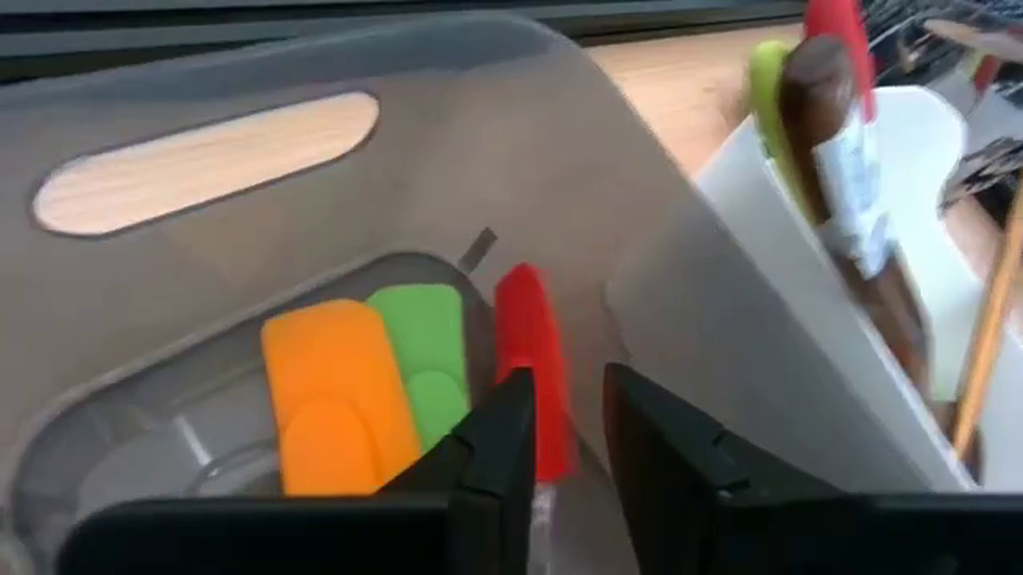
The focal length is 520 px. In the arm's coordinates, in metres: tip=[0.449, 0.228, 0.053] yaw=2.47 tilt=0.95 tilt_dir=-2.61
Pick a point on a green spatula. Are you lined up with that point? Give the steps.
Green spatula: pixel (425, 360)
Spot straight below the gripper: (471, 437)
Offset right in the picture ≈ -0.021 m
Offset up in the picture ≈ 0.012 m
Picture right, in the arm's axes = (cos(yaw), sin(yaw)) = (cos(2.47), sin(2.47)) = (-0.783, 0.622)
Picture up, in the arm's axes = (-sin(yaw), cos(yaw)) = (-0.622, -0.783)
Move = offset right × picture right + offset up × picture up = -0.021 × (-0.783, 0.622) + 0.012 × (-0.622, -0.783) = (0.009, -0.022) m
Target = tip + move = (0.449, 0.228) + (0.009, -0.022) = (0.458, 0.206) m
Length of the move = √(0.009² + (-0.022)²) = 0.024 m
Lined up (within 0.02 m)? 0.024 ≥ 0.02, so no
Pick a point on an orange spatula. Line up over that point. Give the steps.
Orange spatula: pixel (328, 392)
Spot straight below the gripper: (471, 437)
Offset right in the picture ≈ -0.043 m
Offset up in the picture ≈ 0.001 m
Picture right, in the arm's axes = (cos(yaw), sin(yaw)) = (cos(2.47), sin(2.47)) = (-0.783, 0.622)
Picture up, in the arm's axes = (-sin(yaw), cos(yaw)) = (-0.622, -0.783)
Move = offset right × picture right + offset up × picture up = -0.043 × (-0.783, 0.622) + 0.001 × (-0.622, -0.783) = (0.033, -0.028) m
Target = tip + move = (0.449, 0.228) + (0.033, -0.028) = (0.482, 0.200) m
Length of the move = √(0.033² + (-0.028)²) = 0.043 m
Lined up before moving (within 0.02 m)? 0.043 ≥ 0.02, so no
